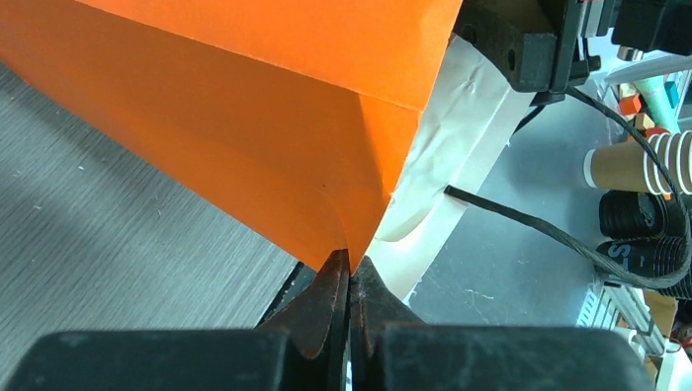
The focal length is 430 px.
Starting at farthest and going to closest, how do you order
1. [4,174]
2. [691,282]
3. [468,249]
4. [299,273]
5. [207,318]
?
[691,282] > [468,249] > [299,273] > [207,318] > [4,174]

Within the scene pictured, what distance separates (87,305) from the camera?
28.1 centimetres

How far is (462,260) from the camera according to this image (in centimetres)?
50.1

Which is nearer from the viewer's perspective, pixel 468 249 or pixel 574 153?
pixel 468 249

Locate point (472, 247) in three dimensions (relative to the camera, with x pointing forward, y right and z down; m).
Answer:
(0.511, 0.152, 0.063)

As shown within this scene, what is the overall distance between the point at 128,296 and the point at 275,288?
0.112m

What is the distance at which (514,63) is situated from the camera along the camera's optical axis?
0.153m

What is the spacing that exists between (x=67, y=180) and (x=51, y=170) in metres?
0.010

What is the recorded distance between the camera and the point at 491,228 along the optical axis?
53.4 cm

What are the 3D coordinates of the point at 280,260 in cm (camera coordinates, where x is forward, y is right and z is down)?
(36.4, -5.6, 5.5)

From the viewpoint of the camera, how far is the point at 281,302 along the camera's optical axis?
1.187 ft

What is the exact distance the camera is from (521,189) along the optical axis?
574mm

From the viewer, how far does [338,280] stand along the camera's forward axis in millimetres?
109

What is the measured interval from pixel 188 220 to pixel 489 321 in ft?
1.280

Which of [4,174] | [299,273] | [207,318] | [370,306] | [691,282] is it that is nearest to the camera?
[370,306]

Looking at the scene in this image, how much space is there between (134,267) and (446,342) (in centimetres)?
31.0

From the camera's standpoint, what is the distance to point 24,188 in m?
0.264

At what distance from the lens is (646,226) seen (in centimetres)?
65.3

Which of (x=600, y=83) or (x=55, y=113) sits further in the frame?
(x=600, y=83)

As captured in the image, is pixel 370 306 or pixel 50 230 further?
pixel 50 230

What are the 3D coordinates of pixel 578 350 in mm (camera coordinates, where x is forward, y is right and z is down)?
(32, 18, 12)

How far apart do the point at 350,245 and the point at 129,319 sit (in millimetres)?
228

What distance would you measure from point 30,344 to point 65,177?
10.6 centimetres
